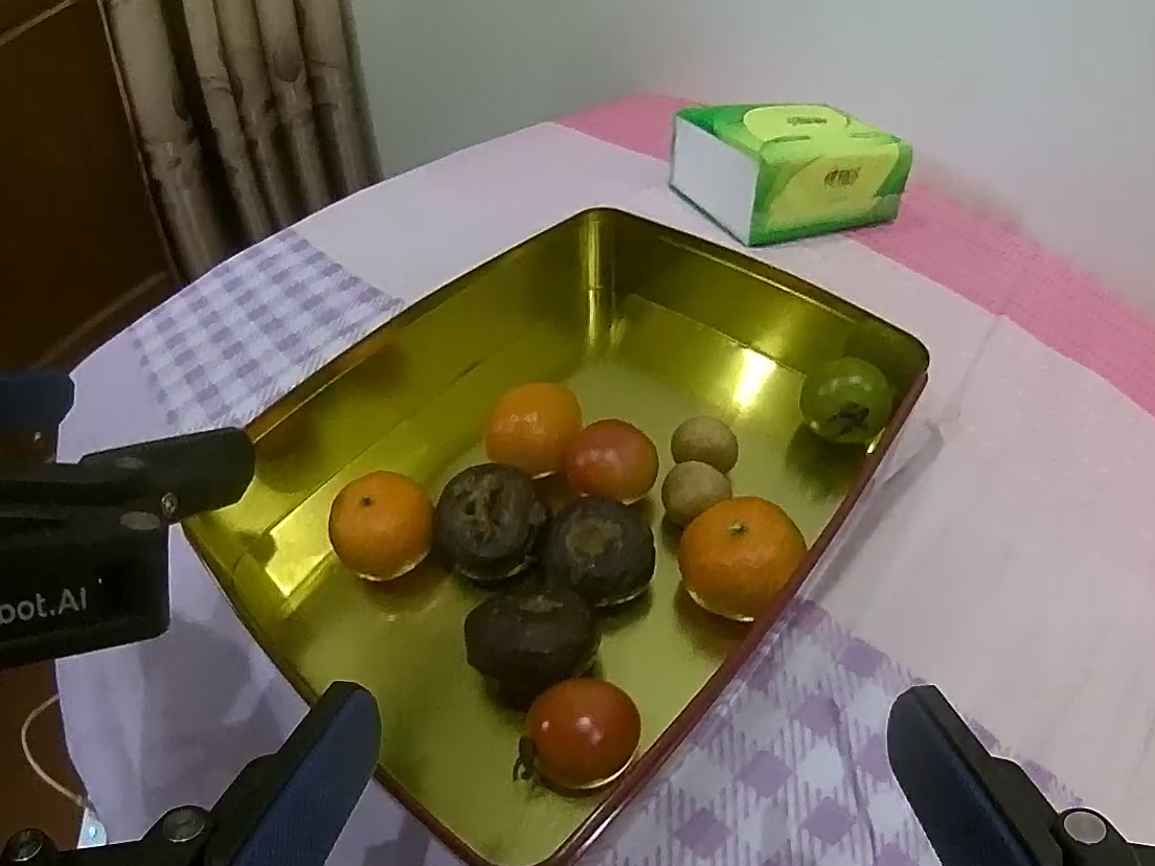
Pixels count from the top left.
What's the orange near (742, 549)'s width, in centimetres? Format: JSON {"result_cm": 4}
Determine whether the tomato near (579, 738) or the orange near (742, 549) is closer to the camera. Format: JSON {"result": "tomato"}
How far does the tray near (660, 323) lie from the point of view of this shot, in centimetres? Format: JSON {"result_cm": 30}
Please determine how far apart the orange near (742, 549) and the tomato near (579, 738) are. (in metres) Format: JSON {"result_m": 0.07}
